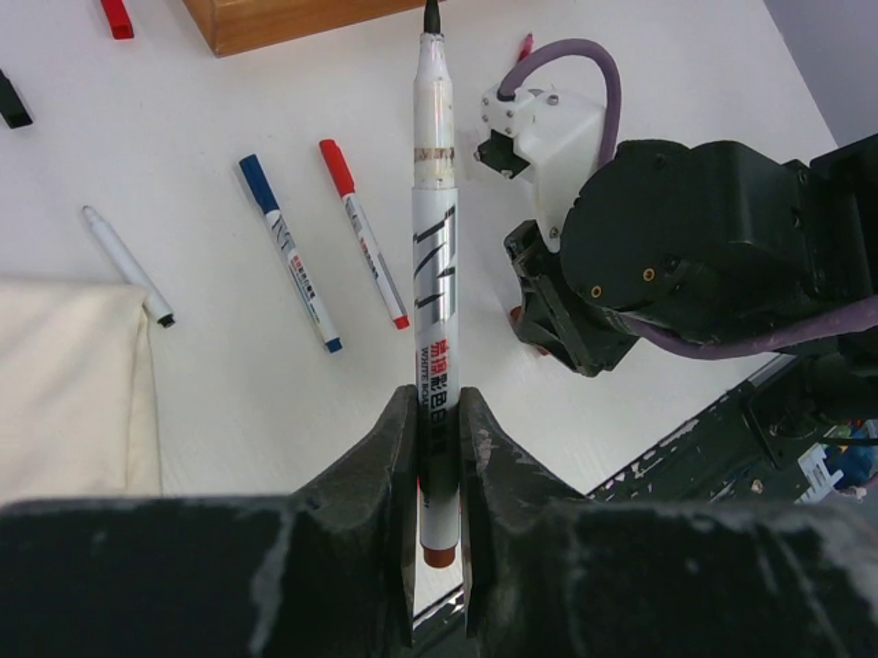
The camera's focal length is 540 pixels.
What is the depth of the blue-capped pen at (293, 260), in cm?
34.7
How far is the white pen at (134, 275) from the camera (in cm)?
31.2
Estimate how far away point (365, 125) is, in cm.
39.1
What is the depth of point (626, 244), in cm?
17.7
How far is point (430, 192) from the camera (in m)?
0.107
